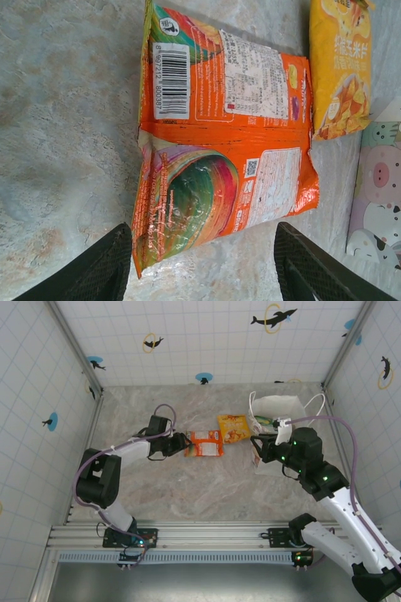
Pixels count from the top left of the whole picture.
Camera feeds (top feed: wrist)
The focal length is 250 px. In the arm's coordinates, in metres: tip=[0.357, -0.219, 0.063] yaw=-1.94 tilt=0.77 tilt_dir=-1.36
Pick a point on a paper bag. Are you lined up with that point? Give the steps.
Paper bag: pixel (376, 207)
Where the gripper would land if lowered straight down: (158, 212)
Offset right in the image: about 0.278 m
Offset up in the image: about -0.051 m (measured parallel to the ground, though from here the point appears above the landing spot)
Image right, in the arm's axes = (cos(yaw), sin(yaw)) = (cos(-1.94), sin(-1.94)) = (-0.361, -0.933)
Image up, in the arm's axes = (-sin(yaw), cos(yaw)) = (0.933, -0.361)
Move = offset right * image right + offset up * image up = 0.278 * (-0.361, -0.933) + (-0.051) * (0.933, -0.361) = (-0.148, -0.241) m
New position = tip + move = (0.357, -0.219) + (-0.148, -0.241) = (0.209, -0.460) m
Length of the move = sqrt((-0.148)^2 + (-0.241)^2) = 0.283 m
Lined up (within 0.02 m)? 0.283 >= 0.02, so no
